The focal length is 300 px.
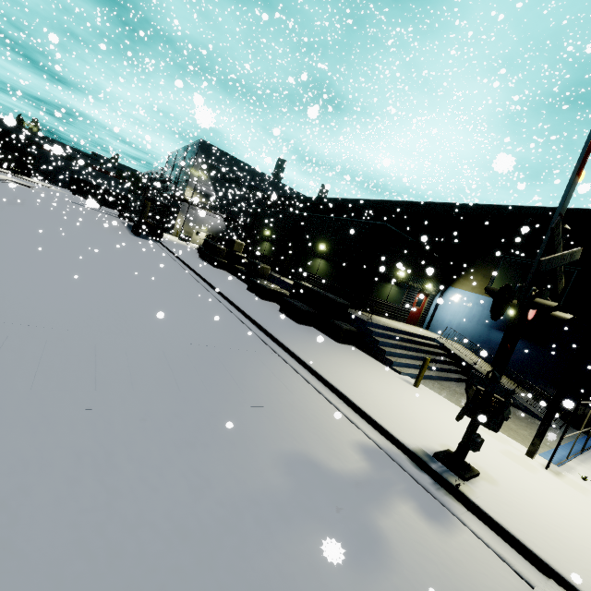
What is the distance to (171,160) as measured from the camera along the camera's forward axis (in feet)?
198

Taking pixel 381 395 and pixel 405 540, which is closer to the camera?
pixel 405 540

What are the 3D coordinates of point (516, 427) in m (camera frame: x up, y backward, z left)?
(-4.92, -11.04, -8.26)

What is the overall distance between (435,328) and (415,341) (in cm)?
694

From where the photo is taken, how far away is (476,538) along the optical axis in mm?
4688

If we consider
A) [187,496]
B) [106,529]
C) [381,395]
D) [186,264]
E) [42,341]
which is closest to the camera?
[106,529]

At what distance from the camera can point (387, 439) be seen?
6676 mm

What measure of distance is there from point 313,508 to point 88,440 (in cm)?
318

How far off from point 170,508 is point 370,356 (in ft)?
36.0

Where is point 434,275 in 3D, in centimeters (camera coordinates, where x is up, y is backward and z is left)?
(138, -2050, -964)

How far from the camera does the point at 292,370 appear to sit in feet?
29.4

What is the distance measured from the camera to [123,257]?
16.9 m

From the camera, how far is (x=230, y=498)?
12.5 feet

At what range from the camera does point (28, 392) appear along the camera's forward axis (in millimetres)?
4340

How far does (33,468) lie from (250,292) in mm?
15871

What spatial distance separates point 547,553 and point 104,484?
6.33 metres

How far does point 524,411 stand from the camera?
13.8 metres

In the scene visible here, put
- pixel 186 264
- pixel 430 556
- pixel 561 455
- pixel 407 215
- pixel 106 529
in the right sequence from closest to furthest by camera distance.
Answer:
pixel 106 529 → pixel 430 556 → pixel 561 455 → pixel 186 264 → pixel 407 215

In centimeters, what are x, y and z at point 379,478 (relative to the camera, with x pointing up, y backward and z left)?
(-330, -532, -152)

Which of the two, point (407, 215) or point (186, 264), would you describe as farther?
point (407, 215)

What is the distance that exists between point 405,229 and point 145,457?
81.7 ft

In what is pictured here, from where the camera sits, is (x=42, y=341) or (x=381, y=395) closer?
(x=42, y=341)

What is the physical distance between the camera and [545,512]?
18.6 ft
